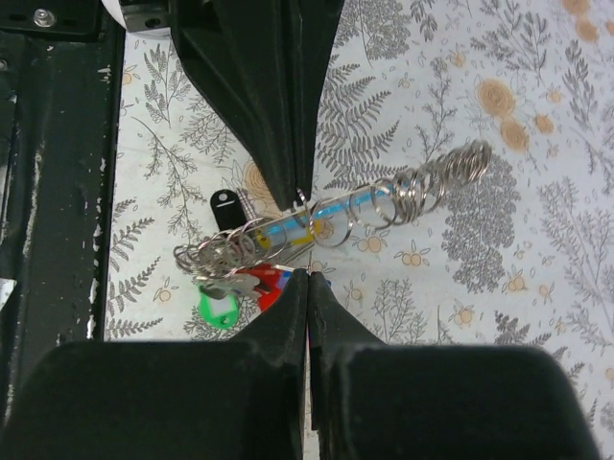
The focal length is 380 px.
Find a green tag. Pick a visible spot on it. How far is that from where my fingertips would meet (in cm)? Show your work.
Where the fingertips would meet: at (308, 281), depth ≈ 14.9 cm
Green tag: at (221, 311), depth ≈ 26.0 cm
Ahead = object depth − fingertip depth = 26.0 − 14.9 = 11.1 cm
Right of the fingertips ≈ -6.1 cm
Down from the fingertips ≈ 3.5 cm
Straight-line distance = √(ahead² + right² + down²) = √(11.1² + (-6.1)² + 3.5²) = 13.1 cm
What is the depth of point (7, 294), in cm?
24.1
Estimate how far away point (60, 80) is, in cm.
28.0
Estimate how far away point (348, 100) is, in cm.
32.7
